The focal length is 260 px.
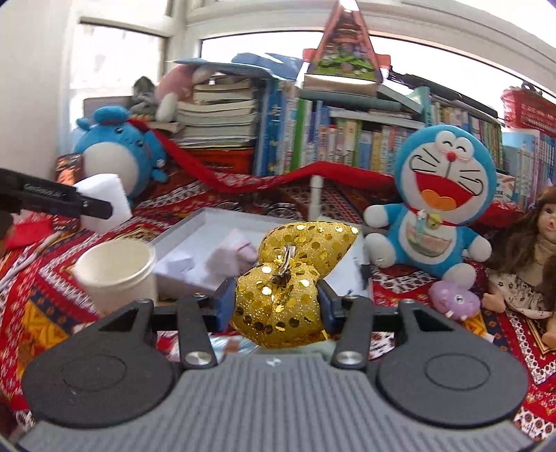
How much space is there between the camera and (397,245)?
0.382 meters

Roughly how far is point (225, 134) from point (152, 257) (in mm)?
387

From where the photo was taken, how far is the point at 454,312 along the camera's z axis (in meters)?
0.255

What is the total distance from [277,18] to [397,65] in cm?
37.6

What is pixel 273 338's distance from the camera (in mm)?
121

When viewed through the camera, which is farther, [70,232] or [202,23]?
[202,23]

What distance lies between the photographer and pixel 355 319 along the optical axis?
78mm

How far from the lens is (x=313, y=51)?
1.722 feet

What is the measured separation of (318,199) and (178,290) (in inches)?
13.14

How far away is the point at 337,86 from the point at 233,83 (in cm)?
23.2

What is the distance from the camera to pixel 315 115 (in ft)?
1.678

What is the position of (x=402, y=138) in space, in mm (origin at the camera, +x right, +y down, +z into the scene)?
(270, -175, 481)

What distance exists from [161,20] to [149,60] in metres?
0.148

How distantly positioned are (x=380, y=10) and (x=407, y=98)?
1.077 ft

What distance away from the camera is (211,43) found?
72.5 centimetres

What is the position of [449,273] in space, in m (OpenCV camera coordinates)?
(0.265, 0.079, 0.325)

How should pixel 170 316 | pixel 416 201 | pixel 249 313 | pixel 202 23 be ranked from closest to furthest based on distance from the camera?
1. pixel 170 316
2. pixel 249 313
3. pixel 416 201
4. pixel 202 23

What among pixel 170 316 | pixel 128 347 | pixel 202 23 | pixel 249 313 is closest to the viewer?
pixel 128 347

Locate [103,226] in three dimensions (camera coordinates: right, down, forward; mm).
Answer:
(-184, 6, 234)

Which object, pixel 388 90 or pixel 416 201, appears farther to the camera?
pixel 388 90

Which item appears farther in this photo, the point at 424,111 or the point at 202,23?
the point at 202,23

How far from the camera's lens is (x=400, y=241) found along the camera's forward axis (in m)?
0.379

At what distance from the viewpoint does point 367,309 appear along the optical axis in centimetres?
8.4
